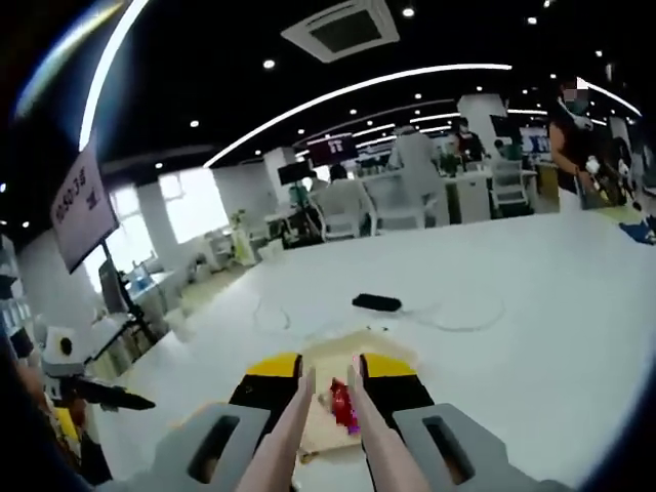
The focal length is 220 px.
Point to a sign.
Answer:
(84,205)

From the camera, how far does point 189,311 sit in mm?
2592

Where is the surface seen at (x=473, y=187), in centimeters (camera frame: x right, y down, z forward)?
(162.0, -77.4, 202.4)

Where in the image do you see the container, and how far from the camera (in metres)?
[330,361], 0.334 metres

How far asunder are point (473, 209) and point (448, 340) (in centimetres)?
242.6

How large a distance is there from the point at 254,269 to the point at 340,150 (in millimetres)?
2154

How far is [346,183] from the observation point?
1902 millimetres

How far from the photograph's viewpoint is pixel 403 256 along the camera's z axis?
2.164 feet

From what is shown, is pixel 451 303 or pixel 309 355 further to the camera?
pixel 451 303

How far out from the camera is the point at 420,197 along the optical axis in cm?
156.5

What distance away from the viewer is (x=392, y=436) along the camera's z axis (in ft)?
0.149

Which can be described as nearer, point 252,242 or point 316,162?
point 316,162

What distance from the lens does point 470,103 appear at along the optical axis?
11.176ft

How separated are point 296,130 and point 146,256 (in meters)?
4.726

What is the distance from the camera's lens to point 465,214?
218.3 centimetres

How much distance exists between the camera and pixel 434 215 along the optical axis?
1.648m

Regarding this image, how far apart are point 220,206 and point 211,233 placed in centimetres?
97.1

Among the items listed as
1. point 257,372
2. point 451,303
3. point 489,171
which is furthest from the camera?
point 489,171

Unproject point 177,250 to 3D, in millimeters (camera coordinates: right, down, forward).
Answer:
(-3333, -84, 3854)
